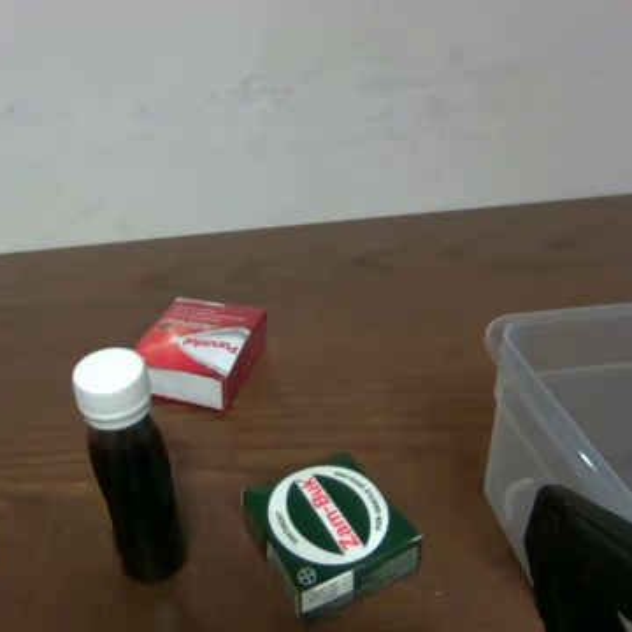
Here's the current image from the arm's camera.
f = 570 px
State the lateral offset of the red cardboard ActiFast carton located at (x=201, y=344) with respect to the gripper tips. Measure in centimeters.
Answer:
Approximately 2.8 cm to the left.
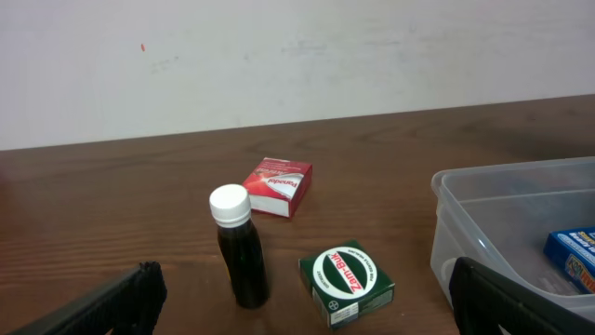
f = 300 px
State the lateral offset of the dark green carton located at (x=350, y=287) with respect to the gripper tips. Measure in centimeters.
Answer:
Approximately 4.2 cm to the right.
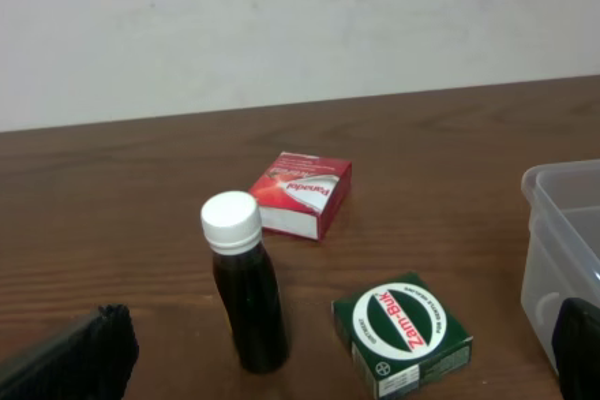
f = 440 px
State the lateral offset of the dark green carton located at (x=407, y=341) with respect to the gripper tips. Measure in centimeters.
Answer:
Approximately 4.2 cm to the right.
